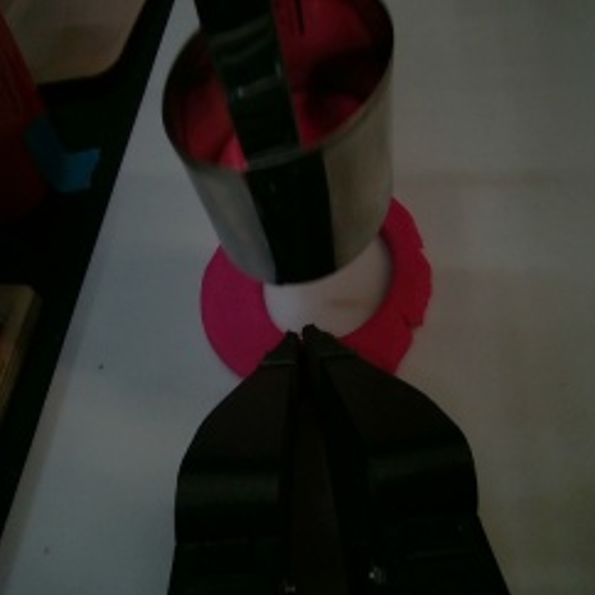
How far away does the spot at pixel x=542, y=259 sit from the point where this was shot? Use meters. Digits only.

0.176

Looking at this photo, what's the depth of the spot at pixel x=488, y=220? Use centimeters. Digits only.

18.8

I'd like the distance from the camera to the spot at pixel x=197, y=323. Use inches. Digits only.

7.3

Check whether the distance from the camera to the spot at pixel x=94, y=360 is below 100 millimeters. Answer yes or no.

No

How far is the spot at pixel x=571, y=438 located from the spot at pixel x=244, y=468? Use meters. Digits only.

0.137

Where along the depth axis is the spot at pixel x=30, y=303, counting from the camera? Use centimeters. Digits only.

20.0

